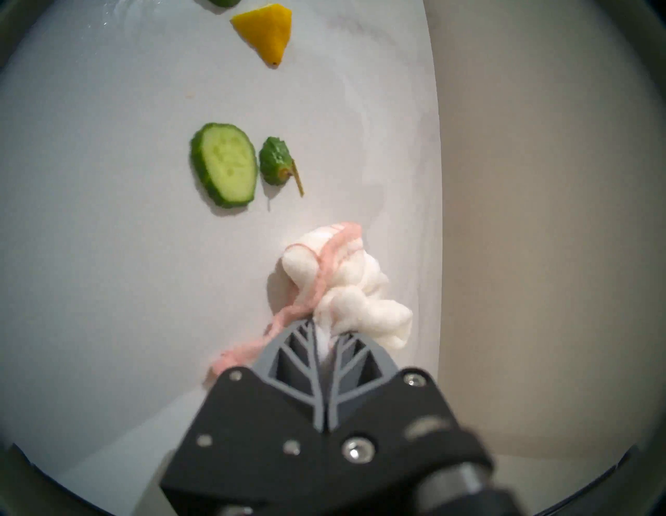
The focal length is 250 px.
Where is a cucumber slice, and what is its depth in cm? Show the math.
Pixel: (223, 154)
Opposite edges: (218, 123), (231, 207)
Span in the image = √((231 - 218)² + (207 - 123)²) = 85 px
Real span ≈ 3.0 cm
Distance = focal length · real span / span in the image = 250 · 3.0 / 85 = 8.8 cm
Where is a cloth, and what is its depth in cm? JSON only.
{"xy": [341, 283], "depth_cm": 11.0}
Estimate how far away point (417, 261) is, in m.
0.39
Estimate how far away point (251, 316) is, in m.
0.10
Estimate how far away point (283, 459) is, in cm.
4.7
